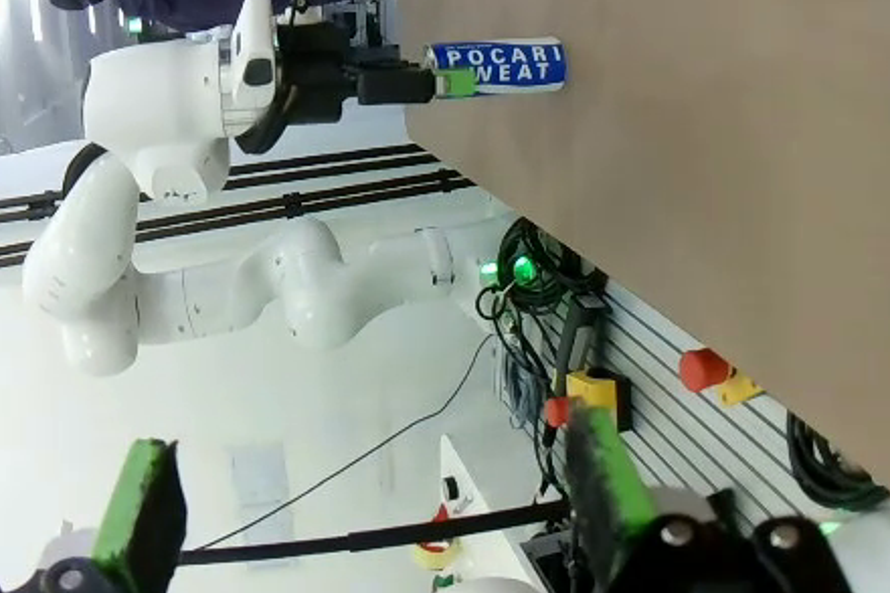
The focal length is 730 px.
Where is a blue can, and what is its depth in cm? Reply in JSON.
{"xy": [524, 65], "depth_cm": 65.0}
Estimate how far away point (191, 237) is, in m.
1.971
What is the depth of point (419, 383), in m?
2.286
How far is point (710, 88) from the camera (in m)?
0.461
